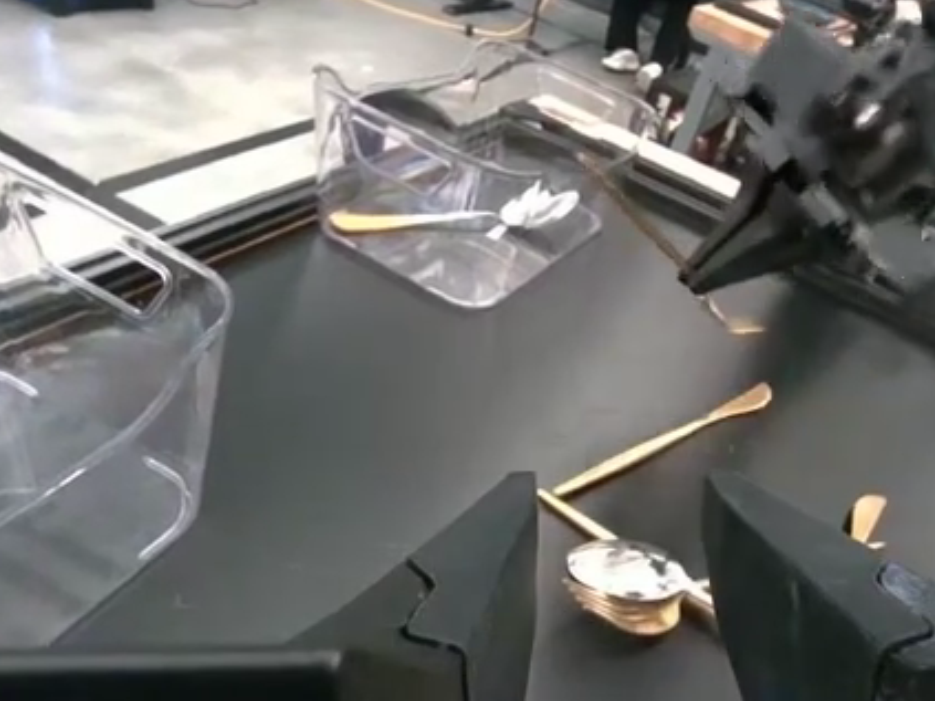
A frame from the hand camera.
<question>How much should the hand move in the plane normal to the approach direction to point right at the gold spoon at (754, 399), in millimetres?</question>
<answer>Right: 125 millimetres, down: 125 millimetres</answer>
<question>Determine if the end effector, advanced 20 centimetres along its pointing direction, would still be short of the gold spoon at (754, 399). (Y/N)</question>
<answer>Y</answer>
